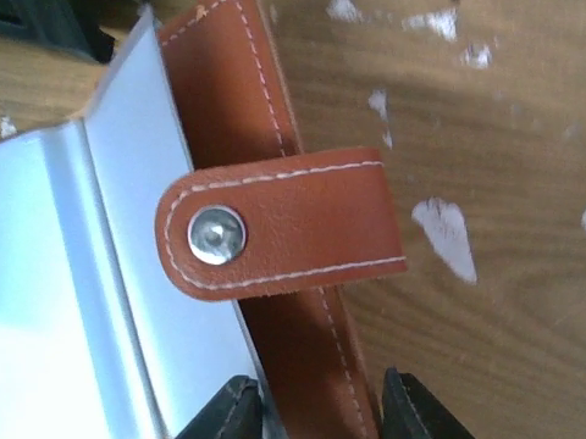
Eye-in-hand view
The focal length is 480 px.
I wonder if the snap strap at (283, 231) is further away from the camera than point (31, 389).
nope
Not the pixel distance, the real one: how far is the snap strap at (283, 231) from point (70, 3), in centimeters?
7.2 cm
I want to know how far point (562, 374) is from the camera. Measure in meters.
0.107 m
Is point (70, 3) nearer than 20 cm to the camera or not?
yep
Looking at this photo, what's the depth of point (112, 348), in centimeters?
13.1 cm
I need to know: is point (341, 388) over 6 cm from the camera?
yep
